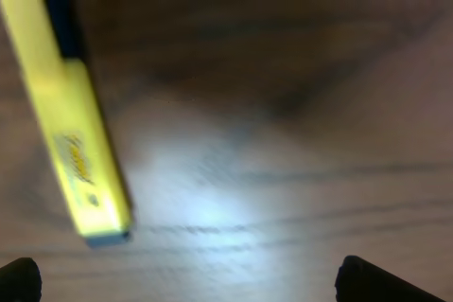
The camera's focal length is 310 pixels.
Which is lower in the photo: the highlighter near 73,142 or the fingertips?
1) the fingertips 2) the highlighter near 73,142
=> 1) the fingertips
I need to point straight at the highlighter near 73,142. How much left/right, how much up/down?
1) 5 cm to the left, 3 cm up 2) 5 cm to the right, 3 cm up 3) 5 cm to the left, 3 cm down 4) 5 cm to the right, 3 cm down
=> 1) 5 cm to the left, 3 cm up
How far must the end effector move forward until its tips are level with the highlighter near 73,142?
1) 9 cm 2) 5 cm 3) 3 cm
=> 2) 5 cm
